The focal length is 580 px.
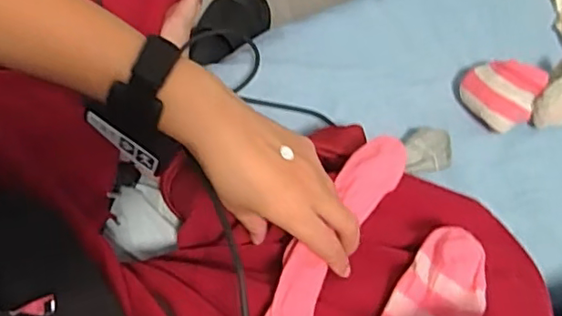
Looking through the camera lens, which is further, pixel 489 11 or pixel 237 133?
pixel 489 11

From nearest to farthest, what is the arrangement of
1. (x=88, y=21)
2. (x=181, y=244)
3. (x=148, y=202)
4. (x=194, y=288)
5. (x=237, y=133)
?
1. (x=88, y=21)
2. (x=237, y=133)
3. (x=194, y=288)
4. (x=181, y=244)
5. (x=148, y=202)

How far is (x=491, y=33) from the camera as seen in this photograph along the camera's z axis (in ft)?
2.10

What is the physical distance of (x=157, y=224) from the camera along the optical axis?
0.59 m

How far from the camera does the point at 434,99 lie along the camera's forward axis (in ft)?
2.07

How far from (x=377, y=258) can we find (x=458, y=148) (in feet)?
0.75

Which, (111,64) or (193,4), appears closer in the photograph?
(111,64)

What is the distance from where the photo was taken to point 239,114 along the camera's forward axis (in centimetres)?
39.1

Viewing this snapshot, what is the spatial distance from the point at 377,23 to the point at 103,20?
0.36 m

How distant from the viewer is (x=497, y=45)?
2.096ft

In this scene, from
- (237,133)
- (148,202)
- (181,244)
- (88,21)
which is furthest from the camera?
(148,202)

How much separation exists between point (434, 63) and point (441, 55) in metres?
0.01

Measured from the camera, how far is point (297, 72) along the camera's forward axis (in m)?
0.62

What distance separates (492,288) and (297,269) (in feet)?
0.46

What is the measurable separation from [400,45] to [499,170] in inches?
6.64

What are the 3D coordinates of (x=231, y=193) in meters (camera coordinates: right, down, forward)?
(-0.034, 0.024, 0.398)

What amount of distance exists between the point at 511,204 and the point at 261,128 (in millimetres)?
336

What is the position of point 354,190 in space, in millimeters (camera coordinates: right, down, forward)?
(60, 27, 481)

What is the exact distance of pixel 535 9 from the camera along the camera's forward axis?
25.53 inches

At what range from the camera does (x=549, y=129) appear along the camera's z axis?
0.62m

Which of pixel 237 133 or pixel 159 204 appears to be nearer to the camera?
pixel 237 133

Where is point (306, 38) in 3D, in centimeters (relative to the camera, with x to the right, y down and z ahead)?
(2.7, -13.0, 63.8)

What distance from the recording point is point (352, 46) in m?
0.63
